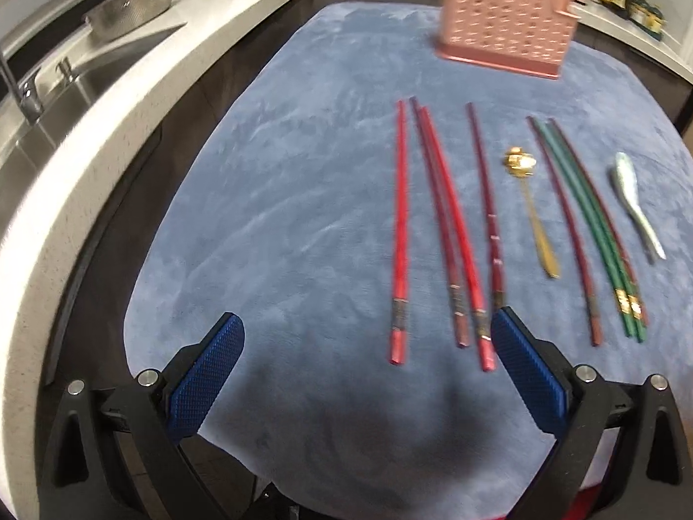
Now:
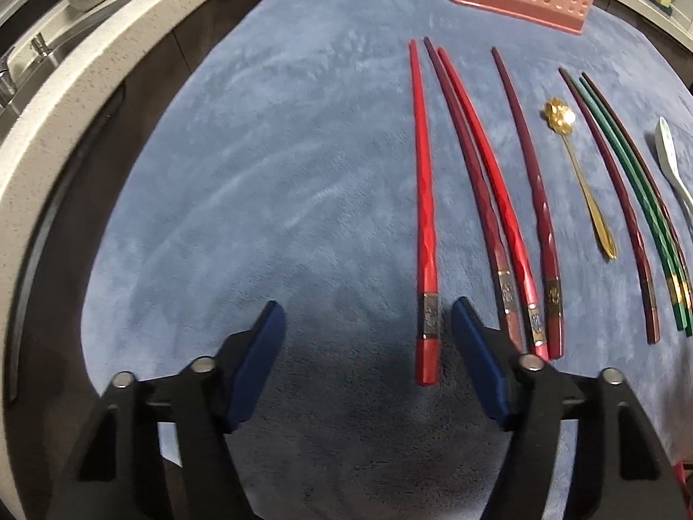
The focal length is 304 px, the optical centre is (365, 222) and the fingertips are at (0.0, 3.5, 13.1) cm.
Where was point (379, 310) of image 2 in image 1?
[364, 310]
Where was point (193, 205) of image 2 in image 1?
[228, 233]
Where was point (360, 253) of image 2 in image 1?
[352, 271]
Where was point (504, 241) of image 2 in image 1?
[459, 263]
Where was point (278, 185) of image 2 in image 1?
[295, 221]
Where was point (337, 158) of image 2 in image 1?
[339, 201]
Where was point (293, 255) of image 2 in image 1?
[305, 271]
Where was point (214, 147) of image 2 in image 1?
[243, 188]
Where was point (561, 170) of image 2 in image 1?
[515, 207]
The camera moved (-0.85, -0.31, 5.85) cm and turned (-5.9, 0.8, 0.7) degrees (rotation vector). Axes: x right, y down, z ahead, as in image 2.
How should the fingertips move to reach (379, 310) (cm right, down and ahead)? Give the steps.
In image 1: (364, 310)
Lens distortion: small
With the camera's turn undone = (364, 310) rotated by (5.9, -0.8, -0.7) degrees = (361, 277)
Parallax in y = 277 - 310 = -33 px
Pixels from centre = 277 - 222 = 55 px
Depth = (focal length * move down - pixels from centre * move ahead) / parallax = (304 * (-0.31) - 55 * 5.85) / (-33) = (-94.24 - 321.75) / (-33) = -415.99 / (-33) = 12.6 cm
Right of the camera = (x - centre x) * depth / focal length = (379 - 365) * 12.6 / 304 = 0.6 cm
Down from the camera = (y - centre y) * depth / focal length = (310 - 222) * 12.6 / 304 = 3.6 cm
Offset = (right, down, depth) - fingertips = (0.6, 3.6, 12.6) - (0.0, 3.5, 13.1) = (0.6, 0.1, -0.5) cm
Would the fingertips close on that exact spot? yes
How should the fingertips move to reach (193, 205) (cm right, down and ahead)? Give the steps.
In image 1: (228, 233)
Lens distortion: too large to triangulate
Depth by eye ≈ 15.4 cm
Right of the camera ≈ -9.8 cm
Down from the camera ≈ -1.0 cm
Offset = (right, down, depth) - fingertips = (-9.8, -1.0, 15.4) - (0.0, 3.5, 13.1) = (-9.8, -4.5, 2.3) cm
Would the fingertips close on that exact spot? no
